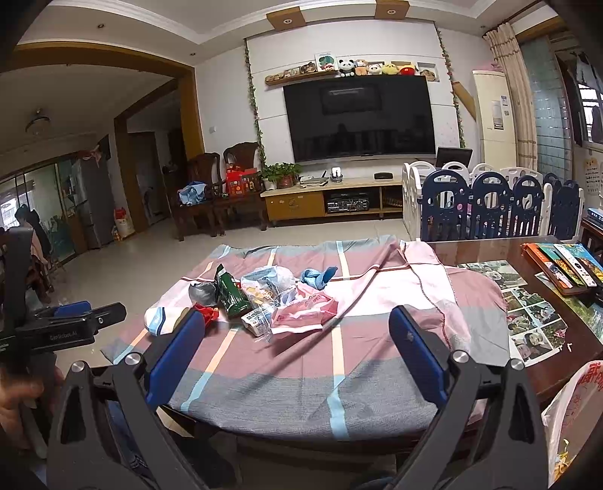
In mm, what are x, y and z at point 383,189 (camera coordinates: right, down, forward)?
(852, -557, 2198)

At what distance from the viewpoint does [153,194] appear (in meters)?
4.158

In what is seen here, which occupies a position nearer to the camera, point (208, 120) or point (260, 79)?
point (260, 79)

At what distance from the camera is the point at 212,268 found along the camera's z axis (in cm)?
65.1

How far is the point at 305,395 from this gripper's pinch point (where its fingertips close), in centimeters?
19.9

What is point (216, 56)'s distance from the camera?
2.250 meters

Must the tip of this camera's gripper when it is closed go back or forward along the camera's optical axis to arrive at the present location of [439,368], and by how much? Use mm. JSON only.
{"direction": "back", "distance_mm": 65}

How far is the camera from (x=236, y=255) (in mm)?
700

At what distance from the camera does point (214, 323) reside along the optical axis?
41.5 cm

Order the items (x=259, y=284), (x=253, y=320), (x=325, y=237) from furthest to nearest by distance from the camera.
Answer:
(x=325, y=237) > (x=259, y=284) > (x=253, y=320)

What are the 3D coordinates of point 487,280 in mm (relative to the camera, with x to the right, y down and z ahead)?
(401, 77, 369)

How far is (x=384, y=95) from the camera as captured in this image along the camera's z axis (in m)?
2.053

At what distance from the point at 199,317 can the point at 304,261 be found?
0.506m

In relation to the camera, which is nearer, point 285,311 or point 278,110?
point 285,311

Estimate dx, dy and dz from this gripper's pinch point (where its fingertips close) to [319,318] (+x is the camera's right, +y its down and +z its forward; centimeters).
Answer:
(3.2, 8.1, 22.5)

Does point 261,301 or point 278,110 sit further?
point 278,110

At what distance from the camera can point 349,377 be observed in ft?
0.848

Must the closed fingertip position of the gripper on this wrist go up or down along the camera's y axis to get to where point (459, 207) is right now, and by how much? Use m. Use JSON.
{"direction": "up", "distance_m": 0.280}

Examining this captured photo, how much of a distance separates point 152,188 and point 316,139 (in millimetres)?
3703

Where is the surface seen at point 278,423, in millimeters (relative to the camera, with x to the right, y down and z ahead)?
(-24, 208, 210)

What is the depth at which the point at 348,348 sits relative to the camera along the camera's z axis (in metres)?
0.318

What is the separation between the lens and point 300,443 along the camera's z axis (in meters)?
0.188

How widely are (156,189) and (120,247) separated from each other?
67.66 inches

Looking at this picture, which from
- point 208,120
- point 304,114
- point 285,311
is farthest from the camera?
point 208,120

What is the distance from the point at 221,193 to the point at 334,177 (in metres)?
1.311

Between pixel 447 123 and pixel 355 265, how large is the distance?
2.602 metres

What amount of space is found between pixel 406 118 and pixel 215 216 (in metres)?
2.551
